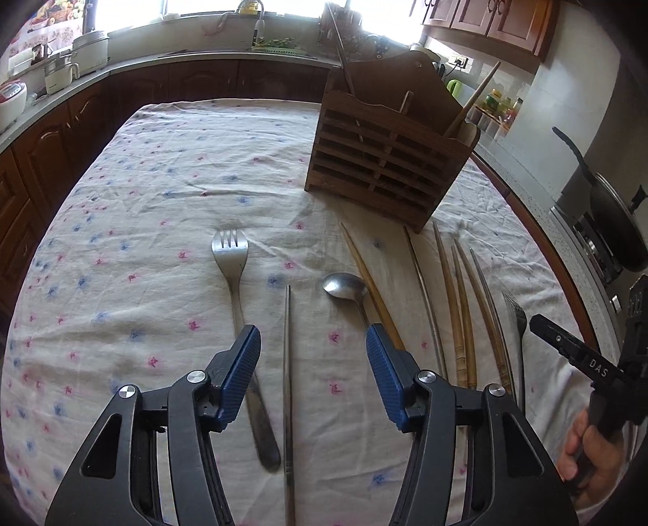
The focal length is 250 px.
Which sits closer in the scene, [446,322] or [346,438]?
[346,438]

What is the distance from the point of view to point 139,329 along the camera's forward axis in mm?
138

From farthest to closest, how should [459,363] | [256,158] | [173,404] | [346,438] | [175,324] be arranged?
[256,158] > [459,363] > [175,324] > [346,438] > [173,404]

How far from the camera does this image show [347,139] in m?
0.212

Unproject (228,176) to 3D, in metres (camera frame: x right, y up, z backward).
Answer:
(-0.092, 0.099, -0.255)

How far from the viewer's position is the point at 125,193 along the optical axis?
0.688 feet

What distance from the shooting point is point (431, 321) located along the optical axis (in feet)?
0.637

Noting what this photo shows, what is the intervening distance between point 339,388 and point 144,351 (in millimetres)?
132

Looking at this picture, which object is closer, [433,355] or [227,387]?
[227,387]

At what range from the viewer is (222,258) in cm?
17.5

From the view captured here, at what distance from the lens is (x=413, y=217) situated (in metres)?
0.254

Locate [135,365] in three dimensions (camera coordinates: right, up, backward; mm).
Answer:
(-114, -65, -123)

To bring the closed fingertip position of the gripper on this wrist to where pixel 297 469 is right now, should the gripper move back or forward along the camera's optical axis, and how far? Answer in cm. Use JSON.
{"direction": "back", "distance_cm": 2.0}

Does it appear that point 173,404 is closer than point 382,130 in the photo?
Yes

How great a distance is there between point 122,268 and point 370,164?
0.242 meters

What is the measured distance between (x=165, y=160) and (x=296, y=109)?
0.941ft

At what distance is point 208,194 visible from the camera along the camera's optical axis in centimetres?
23.0

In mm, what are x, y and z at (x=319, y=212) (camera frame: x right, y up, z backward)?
(8, 53, -247)

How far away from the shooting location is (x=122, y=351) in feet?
0.411

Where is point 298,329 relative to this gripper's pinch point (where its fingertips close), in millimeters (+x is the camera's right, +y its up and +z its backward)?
(-9, -9, -38)

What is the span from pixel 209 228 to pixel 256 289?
7.5 centimetres

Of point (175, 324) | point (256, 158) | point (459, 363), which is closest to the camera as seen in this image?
point (175, 324)

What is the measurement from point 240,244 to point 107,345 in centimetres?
12.9

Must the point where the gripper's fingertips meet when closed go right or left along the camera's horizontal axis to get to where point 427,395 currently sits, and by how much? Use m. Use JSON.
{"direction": "right", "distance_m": 0.039}

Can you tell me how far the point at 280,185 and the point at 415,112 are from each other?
0.172m

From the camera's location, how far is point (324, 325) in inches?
6.87

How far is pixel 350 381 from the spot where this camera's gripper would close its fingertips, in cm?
5.4
